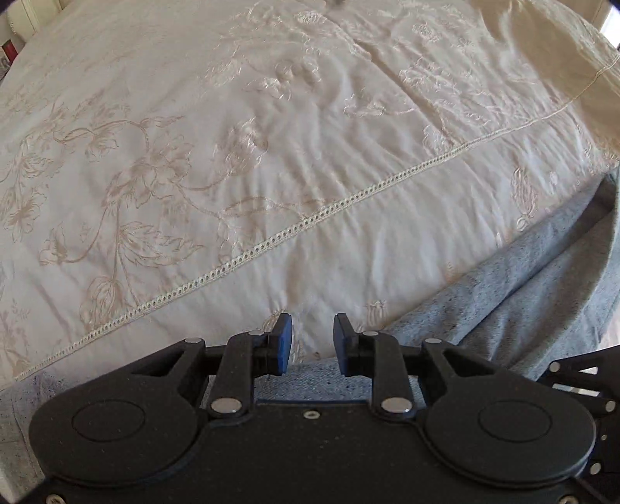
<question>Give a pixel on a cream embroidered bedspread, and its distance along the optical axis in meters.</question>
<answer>(271, 154), 0.232 meters</answer>
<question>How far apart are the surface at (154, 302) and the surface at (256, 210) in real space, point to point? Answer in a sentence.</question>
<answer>The straight-line distance between the surface at (154, 302) and the surface at (256, 210) is 0.103 meters.</answer>
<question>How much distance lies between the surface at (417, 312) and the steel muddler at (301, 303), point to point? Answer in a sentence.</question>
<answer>I can't find the steel muddler in this picture.</answer>
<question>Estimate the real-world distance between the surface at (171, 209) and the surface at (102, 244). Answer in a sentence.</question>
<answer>A string stretched from the surface at (171, 209) to the surface at (102, 244) would measure 0.071 meters.</answer>
